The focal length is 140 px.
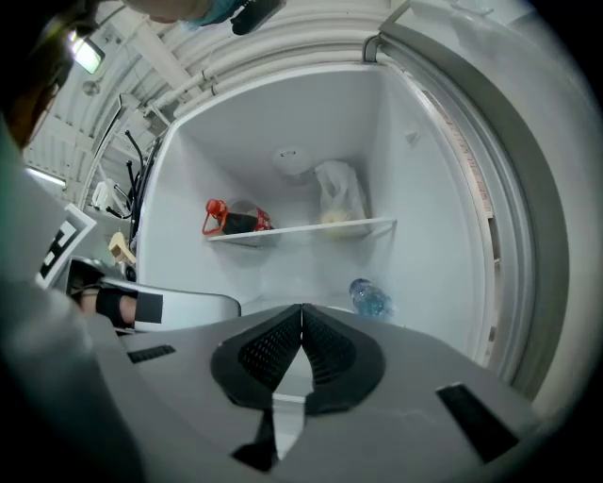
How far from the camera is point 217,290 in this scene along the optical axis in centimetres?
31.0

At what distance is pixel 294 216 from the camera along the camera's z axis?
56.2 centimetres

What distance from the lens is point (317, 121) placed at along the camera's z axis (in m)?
0.243

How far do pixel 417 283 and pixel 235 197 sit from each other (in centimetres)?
50.4

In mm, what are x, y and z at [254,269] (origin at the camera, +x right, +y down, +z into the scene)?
(-176, 117, 507)

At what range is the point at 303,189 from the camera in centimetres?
49.6

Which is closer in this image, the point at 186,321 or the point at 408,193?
the point at 186,321

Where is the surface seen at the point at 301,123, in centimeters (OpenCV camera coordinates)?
(-0.1, -23.5, 24.7)

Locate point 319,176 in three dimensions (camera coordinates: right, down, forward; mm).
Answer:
(48, -168, 374)

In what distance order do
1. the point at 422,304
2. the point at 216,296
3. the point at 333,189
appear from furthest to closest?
the point at 333,189 → the point at 422,304 → the point at 216,296

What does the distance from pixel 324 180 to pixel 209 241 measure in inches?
13.15

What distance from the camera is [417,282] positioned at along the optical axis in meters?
0.181

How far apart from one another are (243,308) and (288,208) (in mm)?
404

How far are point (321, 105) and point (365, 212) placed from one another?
25.8cm

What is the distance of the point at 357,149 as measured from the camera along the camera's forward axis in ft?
1.031

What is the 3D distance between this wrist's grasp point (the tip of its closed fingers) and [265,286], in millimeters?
477

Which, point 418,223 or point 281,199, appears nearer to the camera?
point 418,223

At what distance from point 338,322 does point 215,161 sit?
43.7 centimetres

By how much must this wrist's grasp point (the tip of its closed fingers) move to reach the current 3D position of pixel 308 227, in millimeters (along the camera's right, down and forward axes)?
(18, -72, 155)

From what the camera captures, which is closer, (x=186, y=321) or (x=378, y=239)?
(x=186, y=321)

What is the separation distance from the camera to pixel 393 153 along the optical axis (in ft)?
0.661

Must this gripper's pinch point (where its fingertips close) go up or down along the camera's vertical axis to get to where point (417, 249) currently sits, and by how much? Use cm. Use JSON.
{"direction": "up", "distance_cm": 3.6}

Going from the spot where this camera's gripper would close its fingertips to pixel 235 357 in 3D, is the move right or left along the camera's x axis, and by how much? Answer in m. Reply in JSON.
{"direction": "left", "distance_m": 0.020}

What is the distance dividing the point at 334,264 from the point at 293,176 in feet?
1.095

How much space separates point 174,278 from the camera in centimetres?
20.5

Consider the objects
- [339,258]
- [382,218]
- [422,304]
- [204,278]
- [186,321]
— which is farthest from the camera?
[339,258]

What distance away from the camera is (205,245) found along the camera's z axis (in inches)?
11.63
